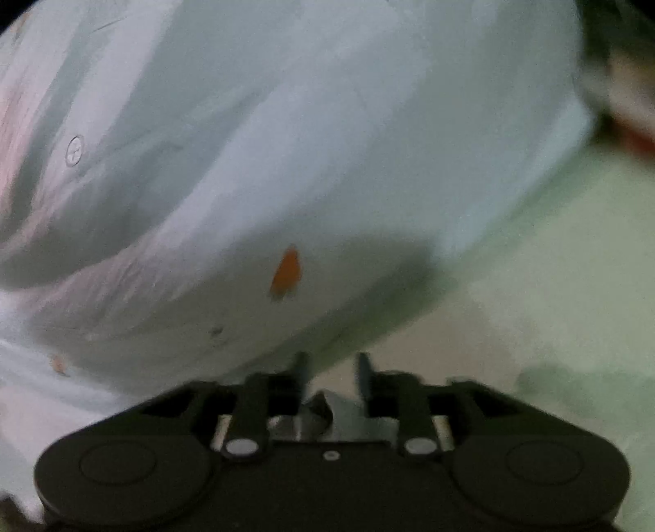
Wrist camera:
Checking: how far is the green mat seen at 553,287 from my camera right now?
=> 25.1 centimetres
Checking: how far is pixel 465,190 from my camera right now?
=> 29.8 centimetres
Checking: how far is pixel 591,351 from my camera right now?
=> 18.8 centimetres
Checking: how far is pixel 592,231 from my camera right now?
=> 24.3 centimetres
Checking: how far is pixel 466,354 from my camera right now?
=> 27.8 centimetres
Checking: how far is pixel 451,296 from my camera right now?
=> 33.6 centimetres
